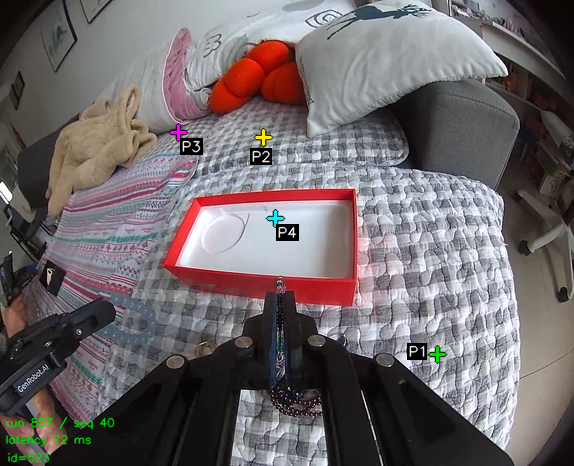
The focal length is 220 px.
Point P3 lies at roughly 71.9 centimeters from the camera.
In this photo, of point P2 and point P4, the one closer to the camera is point P4.
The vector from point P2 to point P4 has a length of 29.7 centimeters.
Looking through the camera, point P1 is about 13.9 centimeters away.
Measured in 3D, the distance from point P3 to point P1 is 95.2 centimeters.
